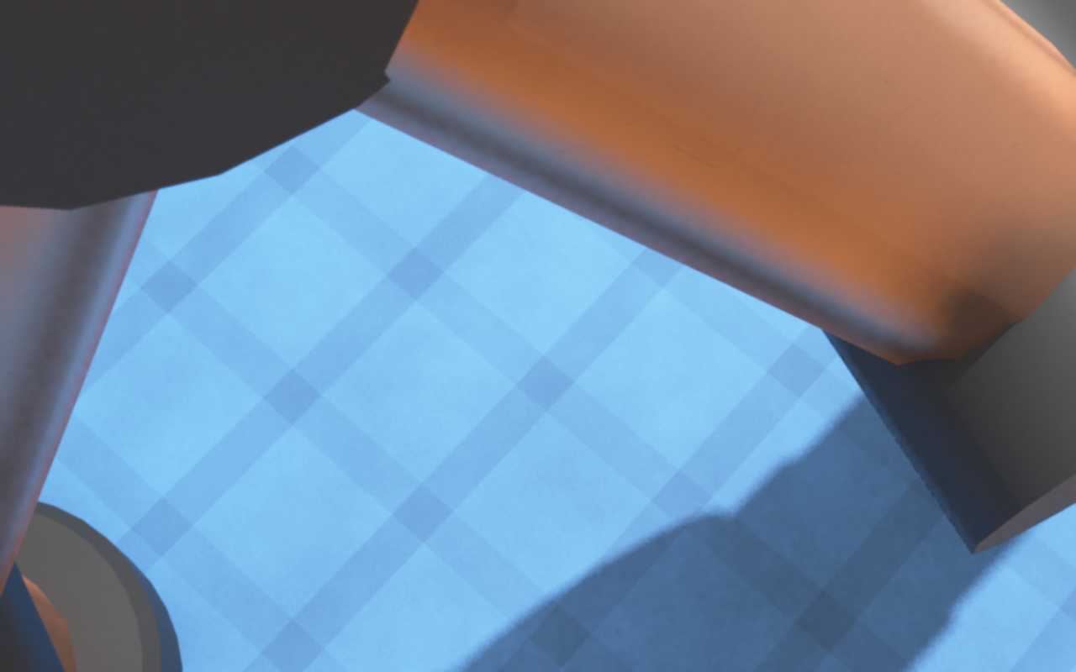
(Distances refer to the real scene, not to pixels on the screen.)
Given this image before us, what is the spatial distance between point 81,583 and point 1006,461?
10.17 inches

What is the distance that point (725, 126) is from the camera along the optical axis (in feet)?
0.641

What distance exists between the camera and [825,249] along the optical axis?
0.222 metres

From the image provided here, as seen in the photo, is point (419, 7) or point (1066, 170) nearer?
point (419, 7)

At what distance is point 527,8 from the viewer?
0.171 meters

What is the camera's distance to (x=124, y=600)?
0.418 metres

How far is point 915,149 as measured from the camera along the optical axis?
0.703 feet

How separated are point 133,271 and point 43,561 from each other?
0.104 metres

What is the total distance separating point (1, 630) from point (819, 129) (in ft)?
0.662

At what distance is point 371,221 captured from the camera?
49.4cm

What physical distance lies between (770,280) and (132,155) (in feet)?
0.333

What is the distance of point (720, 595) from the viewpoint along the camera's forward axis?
453mm

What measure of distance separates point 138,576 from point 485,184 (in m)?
0.160

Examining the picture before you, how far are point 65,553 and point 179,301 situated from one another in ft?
0.307

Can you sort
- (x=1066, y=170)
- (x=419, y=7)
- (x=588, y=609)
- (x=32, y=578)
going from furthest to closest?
(x=588, y=609) → (x=32, y=578) → (x=1066, y=170) → (x=419, y=7)

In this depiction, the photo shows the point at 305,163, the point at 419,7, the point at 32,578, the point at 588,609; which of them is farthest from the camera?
the point at 305,163

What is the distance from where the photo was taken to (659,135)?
0.633 feet

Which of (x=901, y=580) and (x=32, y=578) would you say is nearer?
(x=32, y=578)

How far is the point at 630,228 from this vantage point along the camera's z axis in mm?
217

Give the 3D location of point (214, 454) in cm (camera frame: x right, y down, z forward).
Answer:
(-9.4, 3.5, 46.8)

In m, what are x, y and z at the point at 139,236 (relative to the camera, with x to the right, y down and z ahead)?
(-0.055, -0.014, 0.222)

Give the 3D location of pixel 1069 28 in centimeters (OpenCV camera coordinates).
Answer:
(8.7, -5.0, 26.2)

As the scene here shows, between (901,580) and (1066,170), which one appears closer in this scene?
(1066,170)
